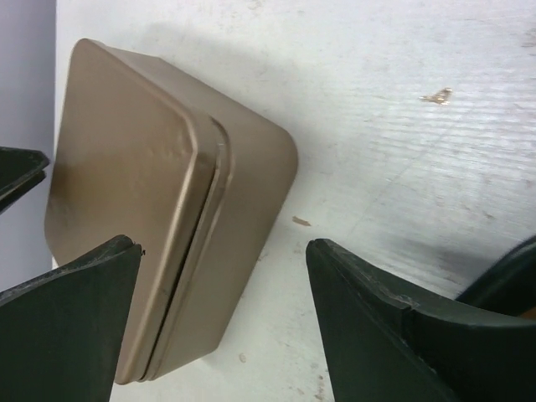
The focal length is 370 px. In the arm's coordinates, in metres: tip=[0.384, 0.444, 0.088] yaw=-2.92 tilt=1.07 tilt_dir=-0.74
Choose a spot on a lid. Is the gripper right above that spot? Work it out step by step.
Lid: at (138, 146)
Where the gripper would land: (318, 227)
Gap right in the image ≈ -0.070 m
Gap up in the image ≈ 0.043 m
Image right, in the arm's axes = (cos(yaw), sin(yaw)) = (cos(-2.92), sin(-2.92)) = (-0.976, -0.220)
Image up, in the arm's axes = (-sin(yaw), cos(yaw)) = (0.220, -0.976)
Move = gap right · image right + gap up · image up = -0.070 · (-0.976, -0.220) + 0.043 · (0.220, -0.976) = (0.078, -0.027) m
Target = tip + move = (0.384, 0.444) + (0.078, -0.027) = (0.462, 0.417) m
Distance to move = √(0.078² + (-0.027)²) = 0.083 m
Lined up (within 0.02 m)? 0.083 ≥ 0.02, so no
